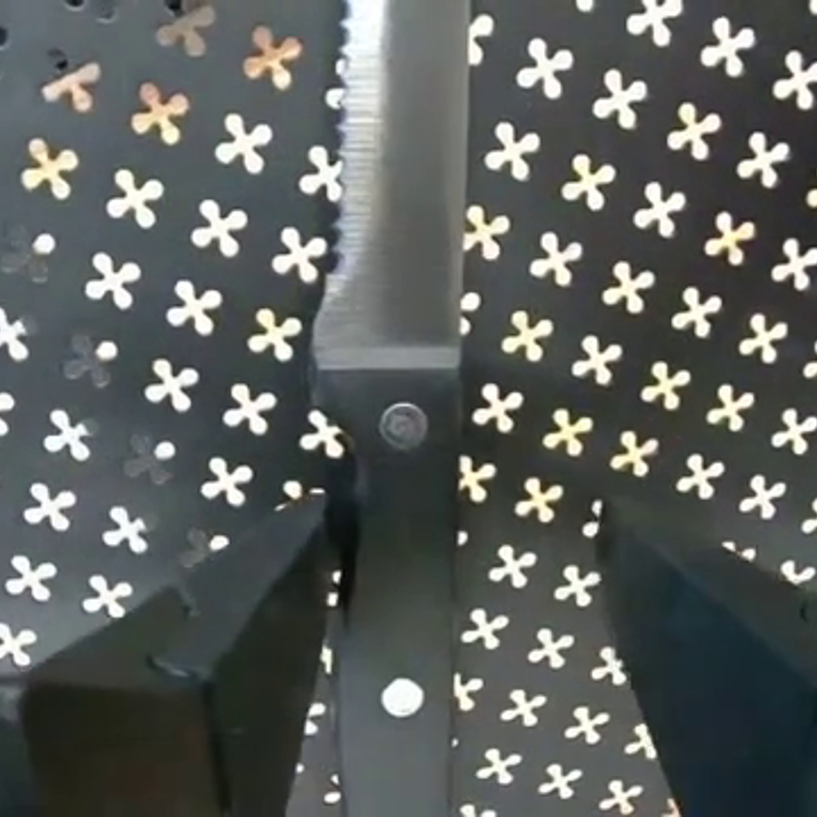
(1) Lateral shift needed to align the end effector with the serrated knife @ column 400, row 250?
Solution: Just about 0.4 in to the left.
